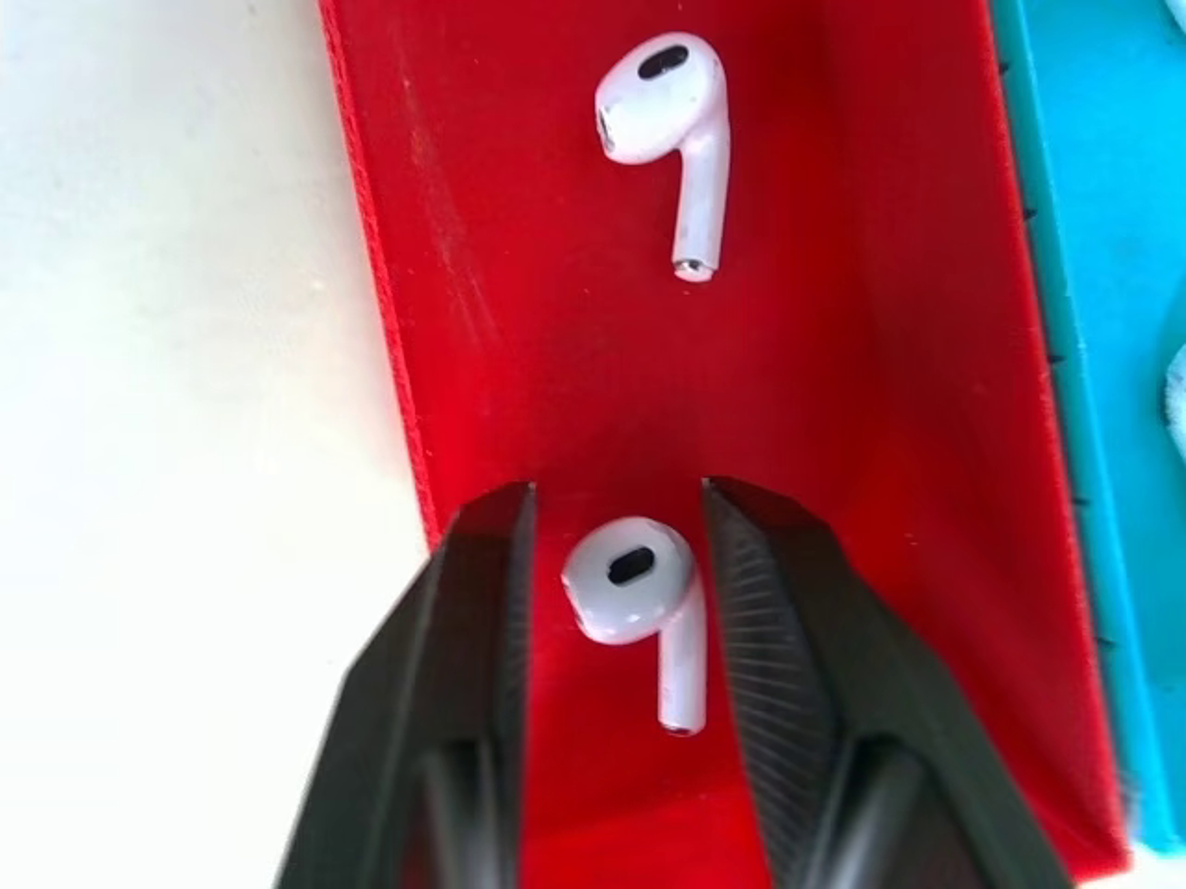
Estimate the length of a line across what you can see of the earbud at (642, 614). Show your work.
Actual span ≈ 2.9 cm
Edge pixels: (612, 523), (682, 732)
Span in the image = √((682 − 612)² + (732 − 523)²) = 220 px
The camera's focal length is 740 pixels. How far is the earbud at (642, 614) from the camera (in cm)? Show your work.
Depth = focal length × actual span / span in the image = 740 × 2.9 / 220 = 9.8 cm
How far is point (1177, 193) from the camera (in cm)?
12.5
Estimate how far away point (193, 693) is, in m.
0.123
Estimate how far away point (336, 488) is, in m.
0.122
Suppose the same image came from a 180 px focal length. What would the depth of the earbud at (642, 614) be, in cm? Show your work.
Depth = focal length × actual span / span in the image = 180 × 2.9 / 220 = 2.4 cm
